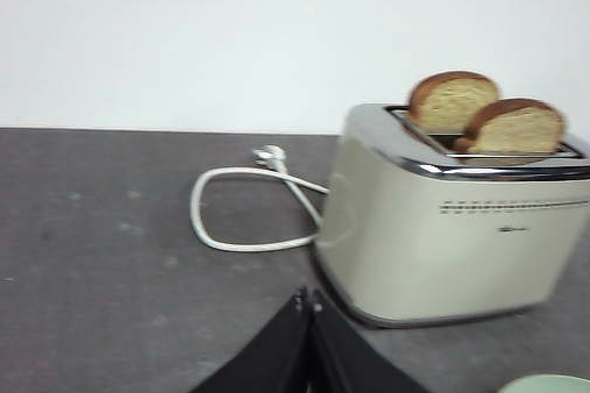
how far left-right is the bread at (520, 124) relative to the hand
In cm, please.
Right 18.2cm.

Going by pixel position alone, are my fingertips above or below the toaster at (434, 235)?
Below.

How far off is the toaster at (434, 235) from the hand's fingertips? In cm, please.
33.0cm.

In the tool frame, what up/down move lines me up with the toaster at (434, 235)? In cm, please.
Down 11.1cm.

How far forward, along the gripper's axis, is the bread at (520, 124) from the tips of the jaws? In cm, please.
33.2cm.

